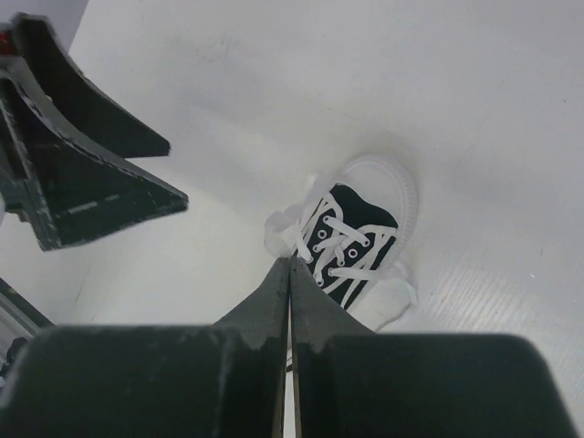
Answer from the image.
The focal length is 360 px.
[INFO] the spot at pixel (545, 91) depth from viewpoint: 341 mm
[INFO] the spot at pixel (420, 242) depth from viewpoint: 366 mm
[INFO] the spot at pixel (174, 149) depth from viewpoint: 469 mm
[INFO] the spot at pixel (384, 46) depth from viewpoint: 389 mm
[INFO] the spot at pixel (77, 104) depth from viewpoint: 248 mm
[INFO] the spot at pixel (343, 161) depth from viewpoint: 395 mm
